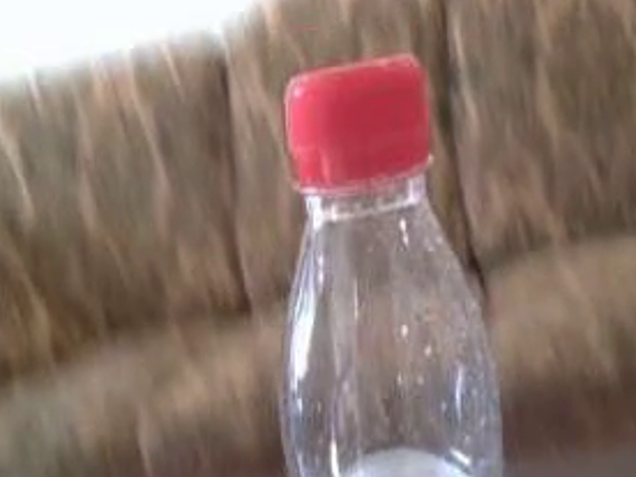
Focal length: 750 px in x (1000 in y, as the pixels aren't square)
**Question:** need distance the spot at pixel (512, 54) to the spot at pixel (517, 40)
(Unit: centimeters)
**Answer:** 2.3

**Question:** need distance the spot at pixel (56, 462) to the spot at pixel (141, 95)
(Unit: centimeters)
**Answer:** 82.0

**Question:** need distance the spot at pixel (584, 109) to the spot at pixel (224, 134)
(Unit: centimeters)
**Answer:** 81.9

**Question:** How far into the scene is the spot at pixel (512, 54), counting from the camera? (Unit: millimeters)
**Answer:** 1644

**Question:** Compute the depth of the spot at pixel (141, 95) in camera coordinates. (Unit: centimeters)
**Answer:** 187.3

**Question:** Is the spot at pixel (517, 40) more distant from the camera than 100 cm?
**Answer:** yes

